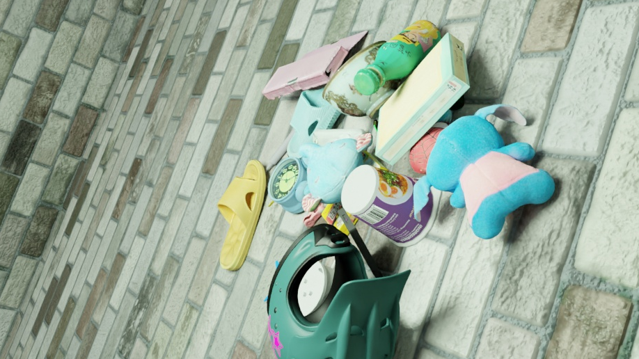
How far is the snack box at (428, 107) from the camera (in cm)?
105.4
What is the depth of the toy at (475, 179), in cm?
92.4
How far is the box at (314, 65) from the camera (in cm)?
141.8
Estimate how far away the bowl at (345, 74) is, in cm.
119.5
